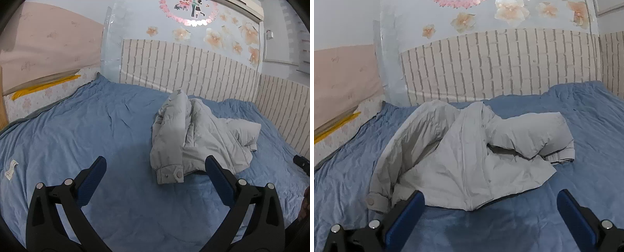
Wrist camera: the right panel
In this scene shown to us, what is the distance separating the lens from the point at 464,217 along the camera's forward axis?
0.341 meters

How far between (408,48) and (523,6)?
1051mm

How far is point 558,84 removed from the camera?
123.4 cm

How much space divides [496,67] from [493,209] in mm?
1176

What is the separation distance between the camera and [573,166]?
1.412ft

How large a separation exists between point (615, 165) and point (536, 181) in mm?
319

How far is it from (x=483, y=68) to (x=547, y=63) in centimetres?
55.2

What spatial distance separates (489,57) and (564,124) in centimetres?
102.4

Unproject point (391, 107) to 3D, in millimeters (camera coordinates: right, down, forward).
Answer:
(-731, -184, 1391)

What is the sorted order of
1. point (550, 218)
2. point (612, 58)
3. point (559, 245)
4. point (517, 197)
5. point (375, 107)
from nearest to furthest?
point (559, 245)
point (550, 218)
point (517, 197)
point (612, 58)
point (375, 107)

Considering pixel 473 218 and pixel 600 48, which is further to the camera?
pixel 600 48

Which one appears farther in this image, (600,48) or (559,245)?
(600,48)

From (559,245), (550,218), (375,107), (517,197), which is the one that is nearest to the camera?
(559,245)

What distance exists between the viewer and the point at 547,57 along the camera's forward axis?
3.850 feet

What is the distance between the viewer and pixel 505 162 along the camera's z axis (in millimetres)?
389

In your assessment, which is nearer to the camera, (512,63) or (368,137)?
(368,137)

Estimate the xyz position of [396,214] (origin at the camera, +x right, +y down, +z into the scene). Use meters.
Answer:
(-0.045, 0.050, 0.078)

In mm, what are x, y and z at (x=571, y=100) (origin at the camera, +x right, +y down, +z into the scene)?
(710, -203, 978)

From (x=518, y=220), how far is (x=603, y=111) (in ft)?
2.785

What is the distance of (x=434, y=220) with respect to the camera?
13.49 inches

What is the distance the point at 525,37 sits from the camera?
3.704ft

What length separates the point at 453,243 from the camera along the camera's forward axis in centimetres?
27.8

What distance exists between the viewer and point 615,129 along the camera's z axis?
554 mm
